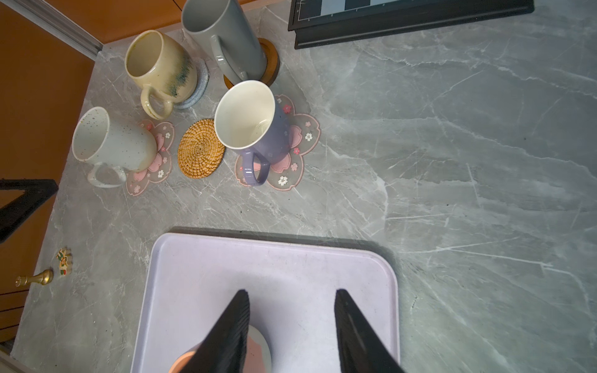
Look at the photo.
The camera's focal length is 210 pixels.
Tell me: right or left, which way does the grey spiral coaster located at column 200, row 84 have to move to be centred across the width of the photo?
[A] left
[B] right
[B] right
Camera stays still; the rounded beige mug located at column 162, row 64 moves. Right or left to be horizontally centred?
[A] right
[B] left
[A] right
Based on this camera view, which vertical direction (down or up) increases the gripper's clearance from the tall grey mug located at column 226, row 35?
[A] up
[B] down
[B] down
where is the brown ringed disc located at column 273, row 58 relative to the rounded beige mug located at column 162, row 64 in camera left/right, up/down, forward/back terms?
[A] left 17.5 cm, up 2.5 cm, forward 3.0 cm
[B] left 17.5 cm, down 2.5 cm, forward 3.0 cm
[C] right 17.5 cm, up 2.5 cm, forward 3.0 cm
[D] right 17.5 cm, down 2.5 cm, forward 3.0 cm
[C] right 17.5 cm, up 2.5 cm, forward 3.0 cm
